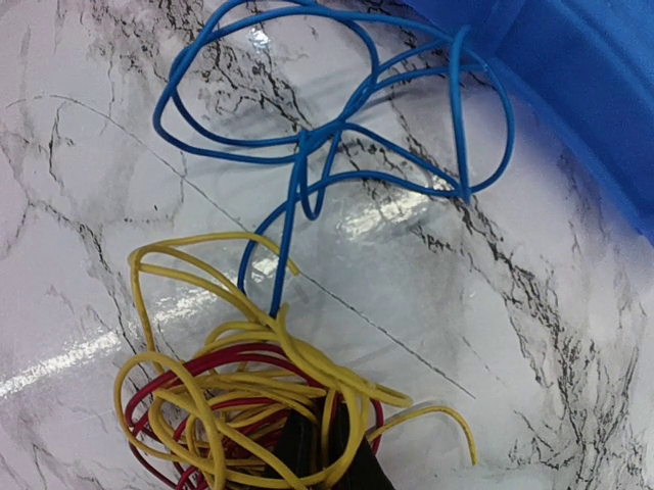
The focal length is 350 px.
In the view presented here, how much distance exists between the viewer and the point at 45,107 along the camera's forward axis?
0.101m

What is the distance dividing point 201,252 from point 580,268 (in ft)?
0.413

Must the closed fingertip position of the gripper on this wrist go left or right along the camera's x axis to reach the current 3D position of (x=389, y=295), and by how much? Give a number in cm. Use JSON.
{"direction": "right", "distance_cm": 1.9}

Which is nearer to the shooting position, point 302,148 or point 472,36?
point 472,36

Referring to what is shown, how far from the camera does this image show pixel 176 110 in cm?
10.1

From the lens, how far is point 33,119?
0.101 metres

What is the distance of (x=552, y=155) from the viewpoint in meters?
0.101

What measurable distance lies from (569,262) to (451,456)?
77 mm

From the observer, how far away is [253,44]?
0.102 metres

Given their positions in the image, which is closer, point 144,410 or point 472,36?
point 472,36

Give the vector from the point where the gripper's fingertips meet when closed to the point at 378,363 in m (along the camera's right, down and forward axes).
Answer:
(0.016, -0.016, 0.005)

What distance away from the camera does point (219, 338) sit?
98 mm

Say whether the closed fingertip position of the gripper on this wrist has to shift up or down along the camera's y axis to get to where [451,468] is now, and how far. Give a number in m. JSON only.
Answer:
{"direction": "down", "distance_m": 0.025}

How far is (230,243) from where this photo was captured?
3.92 inches

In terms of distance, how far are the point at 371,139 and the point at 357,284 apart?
0.140ft

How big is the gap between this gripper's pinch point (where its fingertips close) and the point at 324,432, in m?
0.012

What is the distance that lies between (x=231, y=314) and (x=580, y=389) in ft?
0.417

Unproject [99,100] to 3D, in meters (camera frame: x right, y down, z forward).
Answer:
(-0.078, -0.050, 0.101)

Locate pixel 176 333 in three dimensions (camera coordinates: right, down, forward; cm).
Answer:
(-4.3, 2.7, 9.8)

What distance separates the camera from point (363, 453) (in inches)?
2.64

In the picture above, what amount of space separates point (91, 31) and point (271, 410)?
153mm

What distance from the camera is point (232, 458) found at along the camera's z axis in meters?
0.084

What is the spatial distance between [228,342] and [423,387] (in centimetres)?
6.0

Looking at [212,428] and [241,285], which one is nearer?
[212,428]

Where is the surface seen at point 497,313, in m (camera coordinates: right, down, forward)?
(0.056, 0.022, 0.099)
